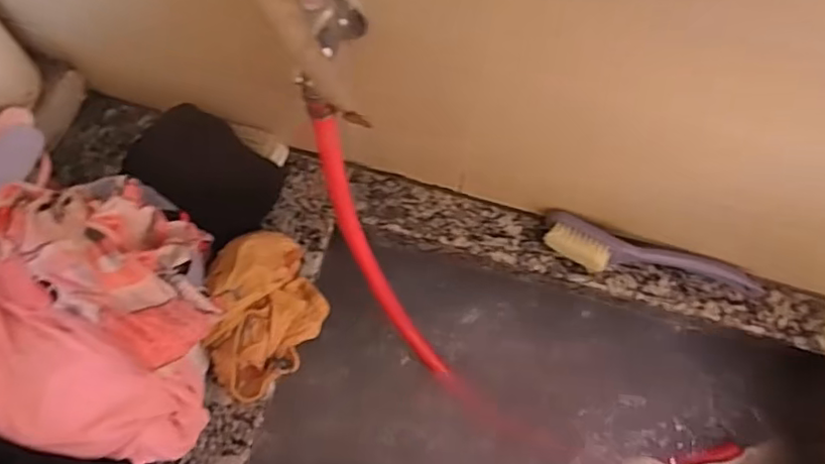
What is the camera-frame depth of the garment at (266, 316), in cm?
55.7
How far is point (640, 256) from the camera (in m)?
0.603
